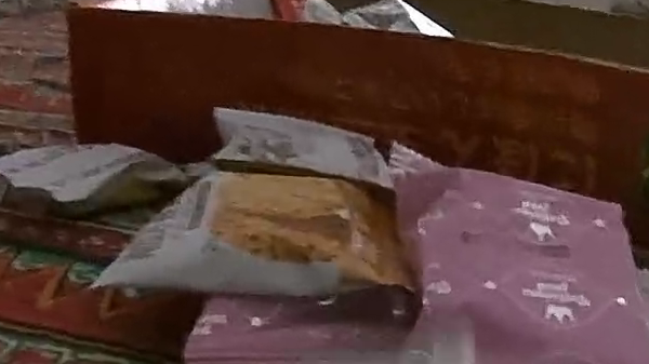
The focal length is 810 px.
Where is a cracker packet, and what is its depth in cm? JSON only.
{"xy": [246, 232], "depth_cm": 20.9}
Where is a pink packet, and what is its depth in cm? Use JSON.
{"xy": [528, 261], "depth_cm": 20.2}
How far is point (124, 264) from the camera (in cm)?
21.2
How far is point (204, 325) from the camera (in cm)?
20.3
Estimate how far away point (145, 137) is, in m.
0.369
